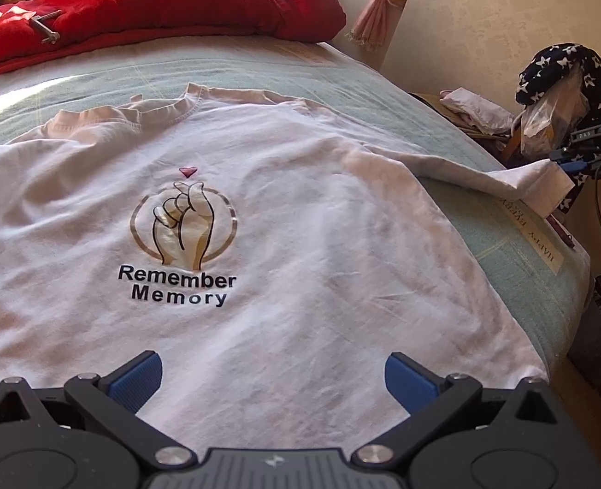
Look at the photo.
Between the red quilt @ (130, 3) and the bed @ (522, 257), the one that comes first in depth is the bed.
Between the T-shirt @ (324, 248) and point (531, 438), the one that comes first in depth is point (531, 438).
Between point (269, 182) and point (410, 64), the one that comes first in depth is point (269, 182).
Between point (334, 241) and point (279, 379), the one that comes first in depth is point (279, 379).
